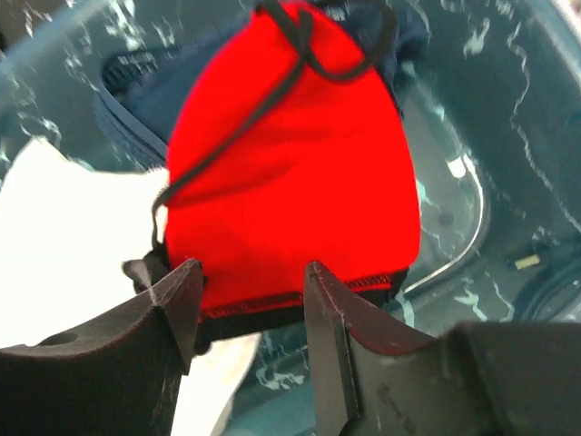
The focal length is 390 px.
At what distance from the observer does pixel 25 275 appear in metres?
0.198

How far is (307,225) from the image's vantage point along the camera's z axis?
0.187 meters

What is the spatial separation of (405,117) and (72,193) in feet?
0.658

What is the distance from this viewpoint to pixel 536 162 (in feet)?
0.771

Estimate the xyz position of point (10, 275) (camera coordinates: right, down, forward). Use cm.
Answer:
(-14.6, 3.0, 19.6)

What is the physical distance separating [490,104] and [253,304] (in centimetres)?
18.2

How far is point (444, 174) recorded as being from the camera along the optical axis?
0.243 m

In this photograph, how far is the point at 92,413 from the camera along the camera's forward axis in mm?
57

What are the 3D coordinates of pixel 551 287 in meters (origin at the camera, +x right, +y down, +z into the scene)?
(0.149, 0.040, 0.231)

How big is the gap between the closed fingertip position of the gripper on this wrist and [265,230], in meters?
0.038

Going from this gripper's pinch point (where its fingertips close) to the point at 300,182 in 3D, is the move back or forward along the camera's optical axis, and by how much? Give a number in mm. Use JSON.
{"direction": "forward", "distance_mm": 34}

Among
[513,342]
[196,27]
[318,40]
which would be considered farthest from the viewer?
[196,27]

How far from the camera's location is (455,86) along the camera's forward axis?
243 millimetres

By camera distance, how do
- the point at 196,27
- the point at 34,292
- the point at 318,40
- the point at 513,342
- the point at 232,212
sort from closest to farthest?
the point at 513,342, the point at 318,40, the point at 232,212, the point at 34,292, the point at 196,27

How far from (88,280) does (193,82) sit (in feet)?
0.405

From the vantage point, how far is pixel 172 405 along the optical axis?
0.102 m

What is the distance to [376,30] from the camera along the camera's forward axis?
0.556ft

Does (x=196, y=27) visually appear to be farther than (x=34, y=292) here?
Yes

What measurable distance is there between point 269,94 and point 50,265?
148 mm

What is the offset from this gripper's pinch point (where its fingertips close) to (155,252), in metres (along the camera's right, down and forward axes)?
(-0.047, -0.004, 0.029)

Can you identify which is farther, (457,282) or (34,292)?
(457,282)

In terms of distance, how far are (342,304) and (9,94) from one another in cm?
22.1

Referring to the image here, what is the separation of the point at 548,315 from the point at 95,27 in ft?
0.964

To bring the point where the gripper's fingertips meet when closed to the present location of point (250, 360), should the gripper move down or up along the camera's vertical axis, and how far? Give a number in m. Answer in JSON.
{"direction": "down", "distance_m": 0.056}

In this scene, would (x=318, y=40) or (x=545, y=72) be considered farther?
(x=545, y=72)

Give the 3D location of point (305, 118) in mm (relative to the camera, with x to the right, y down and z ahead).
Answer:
(6, -43, 172)

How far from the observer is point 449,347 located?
0.040 meters
